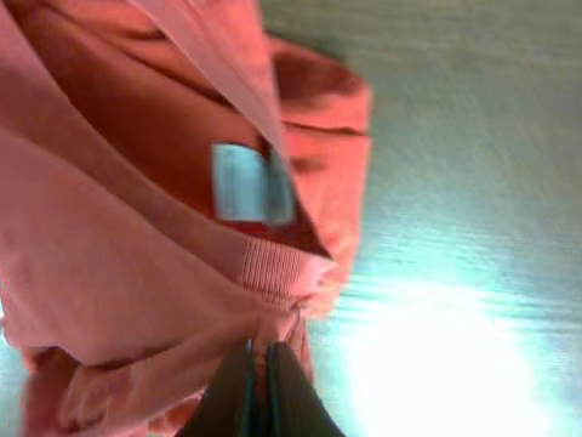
Operator: How far is the point at x=478, y=390 from me, looking through this camera, in m?
Robot: 0.309 metres
Operator: Is the point at x=501, y=35 further back in the scene than the point at x=74, y=215?
Robot: yes
Operator: Can you see whether the point at x=365, y=217 or the point at x=115, y=412 is farther from the camera?
Robot: the point at x=365, y=217
Operator: Not the pixel distance, the real one: how far is the point at x=346, y=163 from the point at x=17, y=23, in m?
Robot: 0.179 metres
Operator: Please verify whether the lens is less than 0.29 metres from the point at x=17, y=23.
Robot: yes
